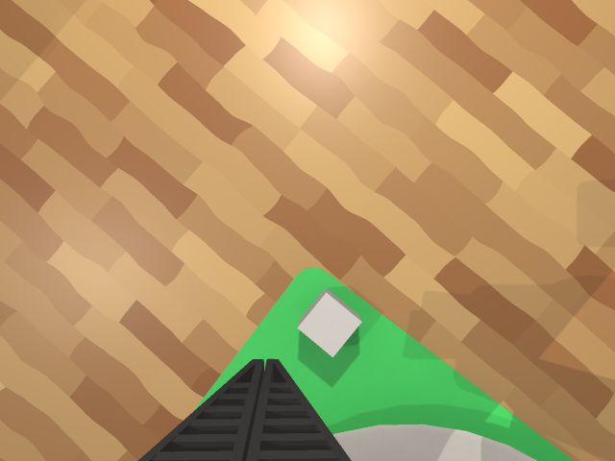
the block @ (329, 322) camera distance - 20 centimetres.
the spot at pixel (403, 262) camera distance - 22 centimetres.
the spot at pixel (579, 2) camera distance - 22 centimetres.
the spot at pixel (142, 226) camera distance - 22 centimetres.
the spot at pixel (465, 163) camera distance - 22 centimetres.
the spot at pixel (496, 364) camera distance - 22 centimetres.
